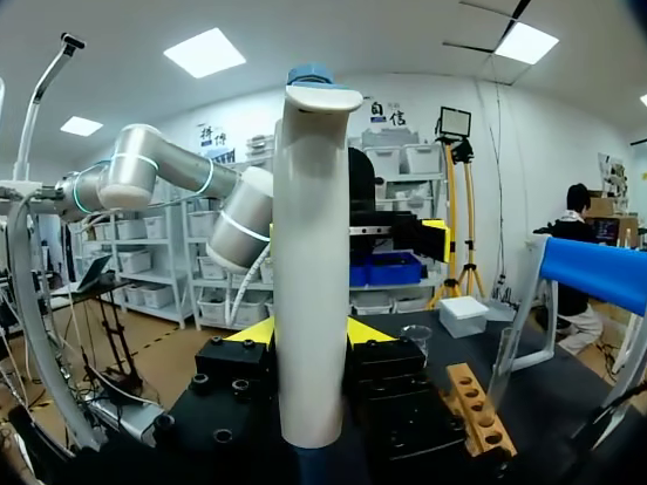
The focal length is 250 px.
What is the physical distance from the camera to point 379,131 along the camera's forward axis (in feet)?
7.442

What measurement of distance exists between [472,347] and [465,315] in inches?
3.38

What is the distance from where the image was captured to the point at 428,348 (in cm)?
51.5

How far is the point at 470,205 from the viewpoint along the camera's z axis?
5.917ft

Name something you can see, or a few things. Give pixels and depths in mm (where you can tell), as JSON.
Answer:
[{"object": "rack", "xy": [477, 405], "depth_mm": 213}, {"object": "white pipette", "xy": [310, 260]}, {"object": "glass beaker", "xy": [415, 340]}]

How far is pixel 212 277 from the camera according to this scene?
2.221 m

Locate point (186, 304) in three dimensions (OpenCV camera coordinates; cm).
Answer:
(-153.4, 71.9, 243.8)

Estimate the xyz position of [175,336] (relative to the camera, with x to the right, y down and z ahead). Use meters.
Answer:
(-1.448, 0.960, 2.001)

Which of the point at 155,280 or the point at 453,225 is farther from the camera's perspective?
the point at 155,280

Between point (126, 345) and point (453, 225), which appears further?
point (453, 225)

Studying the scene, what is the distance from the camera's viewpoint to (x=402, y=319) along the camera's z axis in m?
0.710

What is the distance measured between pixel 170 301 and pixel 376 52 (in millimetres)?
3613

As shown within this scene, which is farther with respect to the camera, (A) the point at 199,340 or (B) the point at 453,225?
(A) the point at 199,340

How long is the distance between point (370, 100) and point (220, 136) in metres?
1.755

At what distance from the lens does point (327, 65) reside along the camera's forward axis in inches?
80.92

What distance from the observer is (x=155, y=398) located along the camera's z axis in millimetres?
1067

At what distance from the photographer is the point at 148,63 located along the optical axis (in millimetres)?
1437

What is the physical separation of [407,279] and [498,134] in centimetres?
200.3
